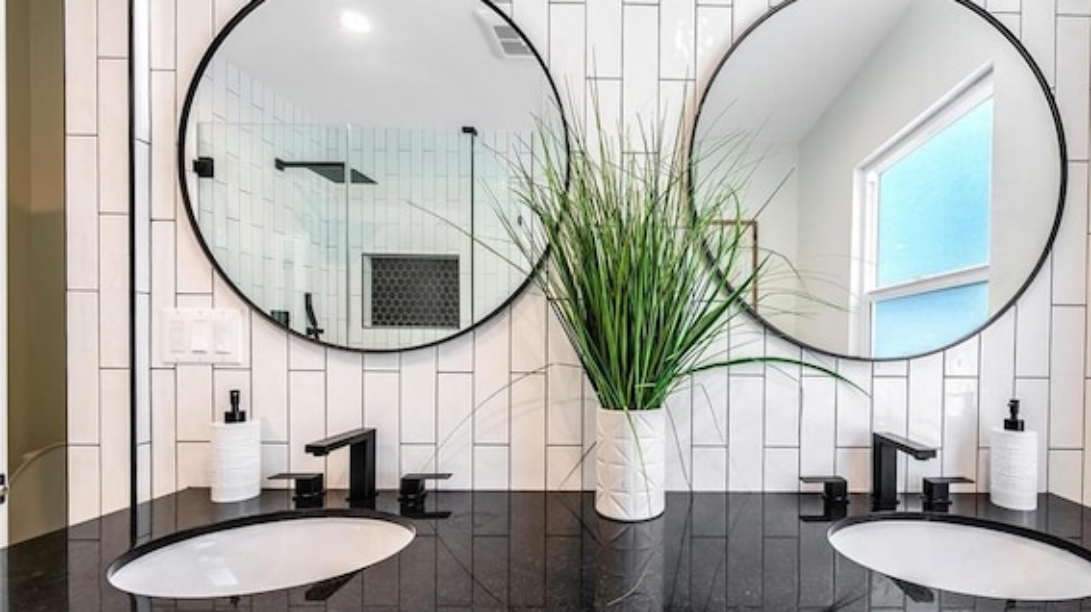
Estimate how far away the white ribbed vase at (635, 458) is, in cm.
106.0
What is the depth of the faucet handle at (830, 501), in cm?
116.4
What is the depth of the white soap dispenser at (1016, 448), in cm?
115.0
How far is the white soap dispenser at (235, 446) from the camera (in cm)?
114.4
